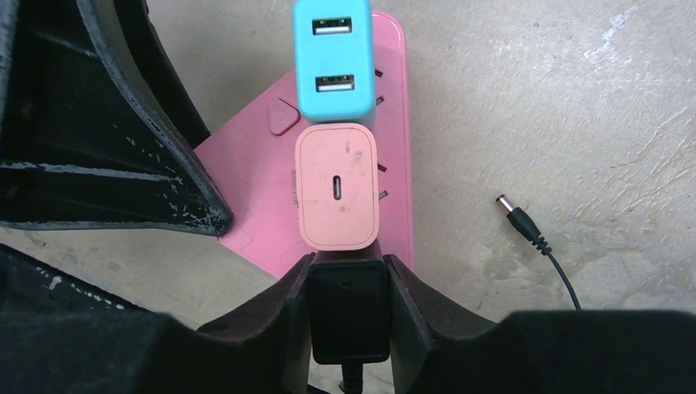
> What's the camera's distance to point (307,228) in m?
0.121 m
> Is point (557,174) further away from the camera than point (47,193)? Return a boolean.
True
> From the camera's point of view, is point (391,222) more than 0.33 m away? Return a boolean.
False
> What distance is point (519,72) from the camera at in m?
0.178 m
